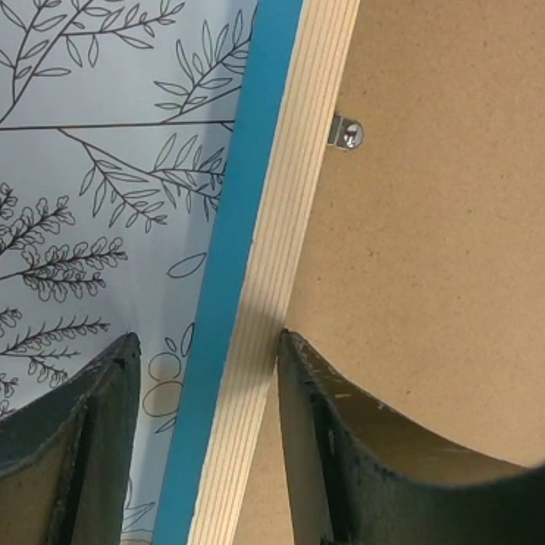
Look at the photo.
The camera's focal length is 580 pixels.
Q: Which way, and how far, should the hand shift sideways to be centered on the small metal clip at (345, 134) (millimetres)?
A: right: 36
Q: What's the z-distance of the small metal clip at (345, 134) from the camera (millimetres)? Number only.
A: 148
